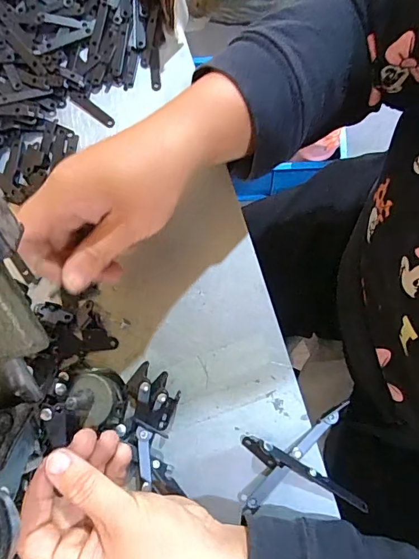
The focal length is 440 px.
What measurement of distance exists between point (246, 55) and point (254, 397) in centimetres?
23.8

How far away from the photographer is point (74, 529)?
254 mm

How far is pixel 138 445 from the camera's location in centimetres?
31.6

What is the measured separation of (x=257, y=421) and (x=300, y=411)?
33 mm

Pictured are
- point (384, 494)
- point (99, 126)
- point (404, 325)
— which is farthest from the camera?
point (384, 494)

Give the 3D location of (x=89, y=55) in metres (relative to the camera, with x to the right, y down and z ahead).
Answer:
(-0.106, -0.198, 0.389)

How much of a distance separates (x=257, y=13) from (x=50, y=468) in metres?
1.338

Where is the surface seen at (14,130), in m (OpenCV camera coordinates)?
(-0.167, -0.127, 0.375)

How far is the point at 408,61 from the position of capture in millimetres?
296

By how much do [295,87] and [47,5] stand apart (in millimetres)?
257

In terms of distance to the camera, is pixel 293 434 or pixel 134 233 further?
pixel 293 434

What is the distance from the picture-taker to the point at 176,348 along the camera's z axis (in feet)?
1.101

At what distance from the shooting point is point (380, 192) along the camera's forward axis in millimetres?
357

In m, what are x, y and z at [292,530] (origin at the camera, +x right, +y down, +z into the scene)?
(0.053, 0.159, 0.279)

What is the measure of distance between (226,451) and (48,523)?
0.127 meters

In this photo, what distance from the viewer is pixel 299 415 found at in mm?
323

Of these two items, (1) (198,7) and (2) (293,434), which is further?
(1) (198,7)

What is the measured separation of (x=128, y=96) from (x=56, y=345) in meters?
0.220

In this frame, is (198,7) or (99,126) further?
(198,7)

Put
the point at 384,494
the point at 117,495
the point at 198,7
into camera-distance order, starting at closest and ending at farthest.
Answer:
the point at 117,495
the point at 384,494
the point at 198,7

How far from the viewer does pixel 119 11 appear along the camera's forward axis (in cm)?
39.0

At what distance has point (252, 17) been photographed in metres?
1.264

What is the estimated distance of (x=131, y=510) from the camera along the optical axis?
9.49 inches
